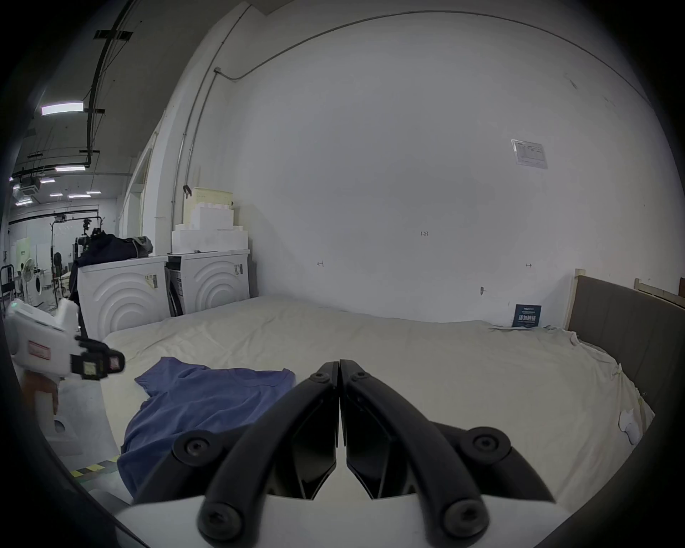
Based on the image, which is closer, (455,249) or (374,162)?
(455,249)

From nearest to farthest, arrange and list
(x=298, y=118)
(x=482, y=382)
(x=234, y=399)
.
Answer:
(x=234, y=399)
(x=482, y=382)
(x=298, y=118)

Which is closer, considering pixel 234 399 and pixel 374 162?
pixel 234 399

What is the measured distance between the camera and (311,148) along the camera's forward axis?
1.247m

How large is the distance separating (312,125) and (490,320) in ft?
5.664

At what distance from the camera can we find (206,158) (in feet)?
5.439

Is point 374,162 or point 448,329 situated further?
point 374,162

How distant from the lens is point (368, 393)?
7.2cm

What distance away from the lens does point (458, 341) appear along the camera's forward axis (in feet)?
2.379

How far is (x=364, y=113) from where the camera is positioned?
1051 millimetres

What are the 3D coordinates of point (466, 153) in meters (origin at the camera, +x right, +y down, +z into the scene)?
(0.674, -0.658, 0.846)

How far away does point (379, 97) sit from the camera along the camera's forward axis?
99.0 centimetres

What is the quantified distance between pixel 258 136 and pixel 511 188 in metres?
1.968

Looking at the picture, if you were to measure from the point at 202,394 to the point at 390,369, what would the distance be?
0.546 metres

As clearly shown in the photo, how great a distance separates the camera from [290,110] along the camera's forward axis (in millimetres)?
1286

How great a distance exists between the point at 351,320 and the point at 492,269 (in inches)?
31.08

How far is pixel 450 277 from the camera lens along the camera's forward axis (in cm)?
98.2

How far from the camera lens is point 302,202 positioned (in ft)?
4.359

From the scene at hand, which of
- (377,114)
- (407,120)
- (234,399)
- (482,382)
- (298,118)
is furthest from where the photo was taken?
(298,118)

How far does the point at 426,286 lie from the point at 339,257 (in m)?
0.546

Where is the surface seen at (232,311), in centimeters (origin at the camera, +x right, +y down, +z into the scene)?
(-61.9, 21.1, 102.2)

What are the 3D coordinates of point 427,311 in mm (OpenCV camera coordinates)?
(470, 205, 1049)

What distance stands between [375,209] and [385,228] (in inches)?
4.82
